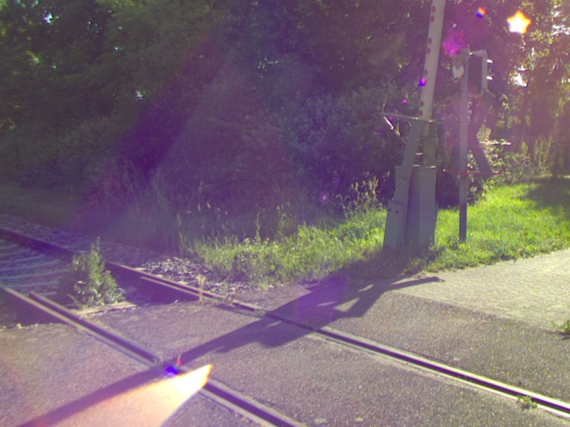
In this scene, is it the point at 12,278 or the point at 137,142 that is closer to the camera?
the point at 12,278

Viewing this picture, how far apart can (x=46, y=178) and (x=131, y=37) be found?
6.73 metres

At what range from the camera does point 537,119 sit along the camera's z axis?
4737 centimetres

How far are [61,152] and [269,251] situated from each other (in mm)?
22849

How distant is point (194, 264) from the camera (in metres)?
9.72

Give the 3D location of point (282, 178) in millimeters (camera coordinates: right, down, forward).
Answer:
(-24, -789, 16079)

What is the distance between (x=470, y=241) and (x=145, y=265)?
460 cm

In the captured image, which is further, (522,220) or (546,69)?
(546,69)

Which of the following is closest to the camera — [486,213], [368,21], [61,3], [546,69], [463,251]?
[463,251]

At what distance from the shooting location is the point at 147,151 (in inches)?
763

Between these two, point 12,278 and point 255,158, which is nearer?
point 12,278

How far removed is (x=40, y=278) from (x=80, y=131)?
22.2 metres

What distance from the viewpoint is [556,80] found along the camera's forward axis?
45674mm

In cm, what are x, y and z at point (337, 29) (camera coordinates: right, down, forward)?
(216, -722, 2736)

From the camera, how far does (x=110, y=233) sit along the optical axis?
13253 millimetres

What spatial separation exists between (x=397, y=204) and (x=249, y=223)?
5.16 metres

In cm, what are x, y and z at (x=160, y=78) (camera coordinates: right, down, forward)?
(-348, -368, 1954)

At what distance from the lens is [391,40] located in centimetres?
2201

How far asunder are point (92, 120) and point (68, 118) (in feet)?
3.95

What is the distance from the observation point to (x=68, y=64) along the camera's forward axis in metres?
33.5

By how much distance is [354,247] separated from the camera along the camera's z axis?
28.0 ft

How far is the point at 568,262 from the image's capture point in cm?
887

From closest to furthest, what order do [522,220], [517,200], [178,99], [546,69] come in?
[522,220]
[517,200]
[178,99]
[546,69]
